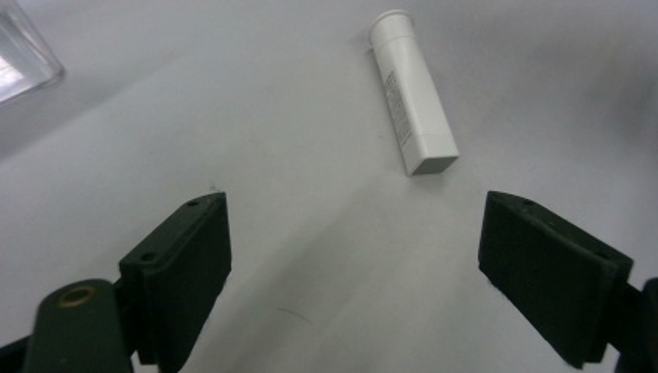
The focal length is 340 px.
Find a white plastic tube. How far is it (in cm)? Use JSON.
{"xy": [424, 132], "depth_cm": 15.5}
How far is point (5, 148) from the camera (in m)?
0.14
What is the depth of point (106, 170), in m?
0.14
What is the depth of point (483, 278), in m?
0.15
